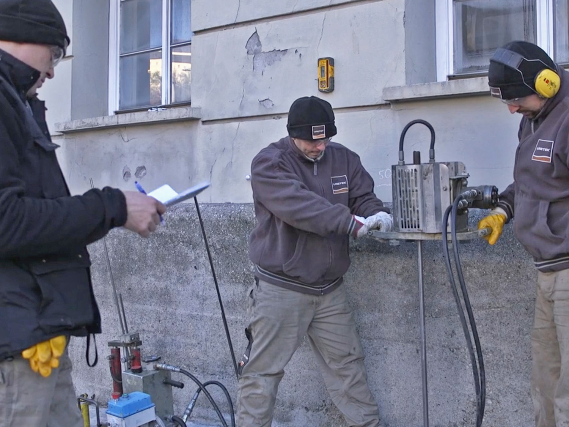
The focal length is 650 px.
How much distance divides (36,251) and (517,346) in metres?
2.49

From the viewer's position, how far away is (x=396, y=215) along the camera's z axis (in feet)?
10.2

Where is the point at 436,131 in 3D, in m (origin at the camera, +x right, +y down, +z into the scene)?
(0.87, -0.47, 3.71)

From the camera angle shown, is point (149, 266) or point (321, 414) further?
point (149, 266)

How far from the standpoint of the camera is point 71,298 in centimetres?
214

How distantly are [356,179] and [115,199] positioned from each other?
1799 mm

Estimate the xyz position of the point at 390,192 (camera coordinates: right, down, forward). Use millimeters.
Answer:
(619, -122, 3818)

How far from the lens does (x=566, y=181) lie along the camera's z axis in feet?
8.96

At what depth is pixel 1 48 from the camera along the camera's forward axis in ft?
6.92

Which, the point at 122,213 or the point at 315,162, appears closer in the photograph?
the point at 122,213

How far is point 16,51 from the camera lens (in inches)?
83.5

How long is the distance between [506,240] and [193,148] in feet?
7.62

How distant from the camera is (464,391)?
3570 mm

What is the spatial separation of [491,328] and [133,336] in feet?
6.97

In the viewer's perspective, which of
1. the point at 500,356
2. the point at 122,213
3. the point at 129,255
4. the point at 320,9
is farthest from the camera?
the point at 129,255

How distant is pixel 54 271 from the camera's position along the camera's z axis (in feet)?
6.93

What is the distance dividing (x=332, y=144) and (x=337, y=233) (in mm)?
619

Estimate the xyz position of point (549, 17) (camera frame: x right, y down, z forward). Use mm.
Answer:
(1454, -1078, 3582)

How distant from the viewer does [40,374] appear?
83.4 inches

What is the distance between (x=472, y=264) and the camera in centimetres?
352

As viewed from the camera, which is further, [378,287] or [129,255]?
[129,255]

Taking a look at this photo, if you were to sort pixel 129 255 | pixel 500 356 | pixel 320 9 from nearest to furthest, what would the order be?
pixel 500 356, pixel 320 9, pixel 129 255

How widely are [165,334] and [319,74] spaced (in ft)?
6.94
